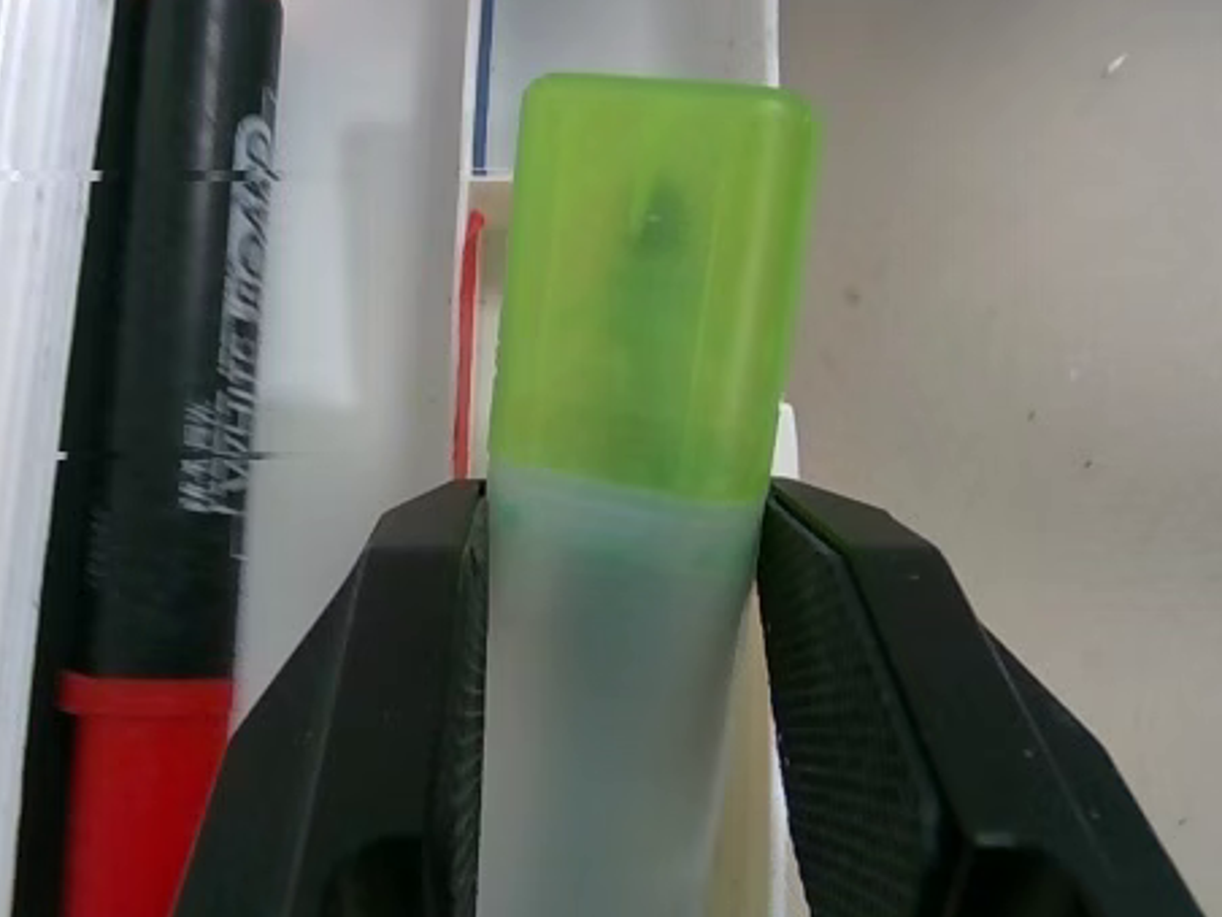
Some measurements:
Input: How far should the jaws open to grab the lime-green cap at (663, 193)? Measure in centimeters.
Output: 2.6 cm
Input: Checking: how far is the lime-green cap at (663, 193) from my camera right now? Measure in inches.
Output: 3.5 in
